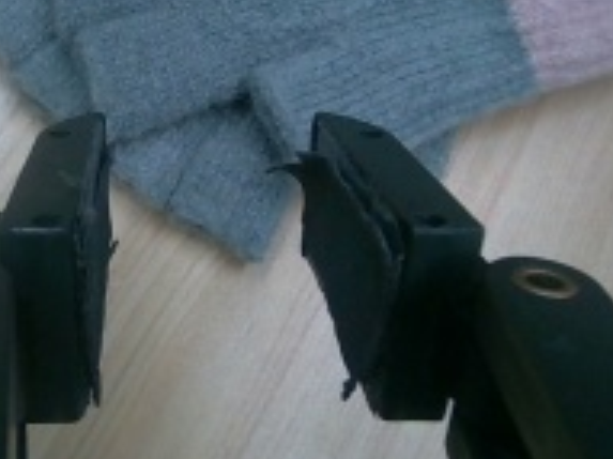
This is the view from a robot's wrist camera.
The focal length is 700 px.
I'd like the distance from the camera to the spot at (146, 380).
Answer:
Approximately 14.8 centimetres
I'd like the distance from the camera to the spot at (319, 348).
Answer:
Approximately 16.1 centimetres
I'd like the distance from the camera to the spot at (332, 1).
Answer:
Approximately 16.3 centimetres
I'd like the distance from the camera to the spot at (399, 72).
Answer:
Approximately 16.6 centimetres
